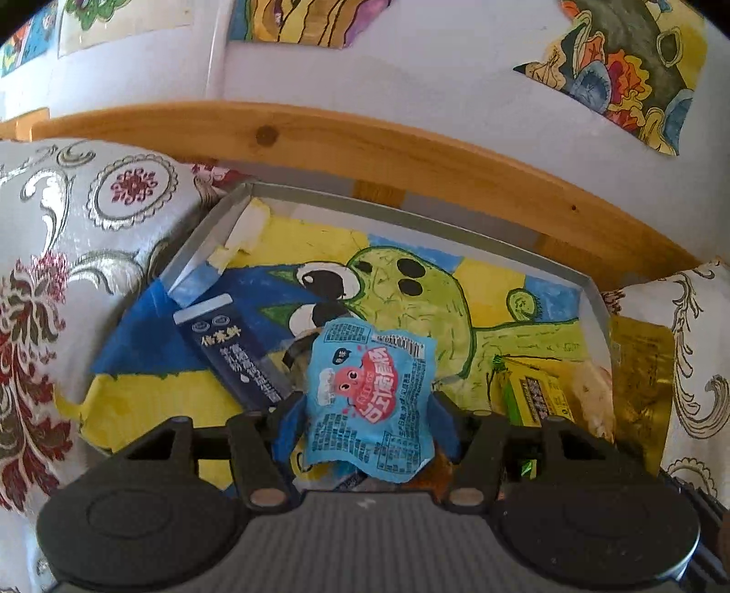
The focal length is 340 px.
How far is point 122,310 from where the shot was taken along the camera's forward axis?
17.9 cm

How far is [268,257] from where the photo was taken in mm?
268

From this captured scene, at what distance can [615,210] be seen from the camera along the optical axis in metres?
0.258

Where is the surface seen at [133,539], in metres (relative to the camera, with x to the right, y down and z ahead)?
(-0.041, 0.039, 0.039)

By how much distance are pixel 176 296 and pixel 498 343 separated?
0.240 meters

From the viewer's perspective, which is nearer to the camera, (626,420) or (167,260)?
(626,420)

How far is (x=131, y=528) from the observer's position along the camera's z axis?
4.1 cm

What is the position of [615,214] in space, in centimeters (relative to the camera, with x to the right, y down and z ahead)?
(24.4, -10.1, 25.8)

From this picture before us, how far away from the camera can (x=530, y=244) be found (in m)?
0.296

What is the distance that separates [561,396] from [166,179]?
340mm

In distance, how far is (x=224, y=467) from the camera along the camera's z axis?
15.7 cm

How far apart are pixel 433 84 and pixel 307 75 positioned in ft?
0.412

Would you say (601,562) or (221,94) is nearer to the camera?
(601,562)

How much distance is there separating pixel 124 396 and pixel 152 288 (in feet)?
0.233

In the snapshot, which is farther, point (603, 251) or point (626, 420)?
point (603, 251)

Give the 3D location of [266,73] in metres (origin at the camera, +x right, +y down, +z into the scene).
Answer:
(-0.104, -0.249, 0.269)

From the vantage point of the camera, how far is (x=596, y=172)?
0.296 m

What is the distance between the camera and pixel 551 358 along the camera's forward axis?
252 millimetres

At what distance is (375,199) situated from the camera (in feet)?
0.948

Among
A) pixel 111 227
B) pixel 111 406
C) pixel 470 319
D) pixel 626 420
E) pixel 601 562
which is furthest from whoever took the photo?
pixel 470 319

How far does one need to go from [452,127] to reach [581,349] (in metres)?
0.249

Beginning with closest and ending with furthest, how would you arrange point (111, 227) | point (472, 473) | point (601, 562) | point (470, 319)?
1. point (601, 562)
2. point (472, 473)
3. point (111, 227)
4. point (470, 319)

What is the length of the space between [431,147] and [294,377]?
0.209 m
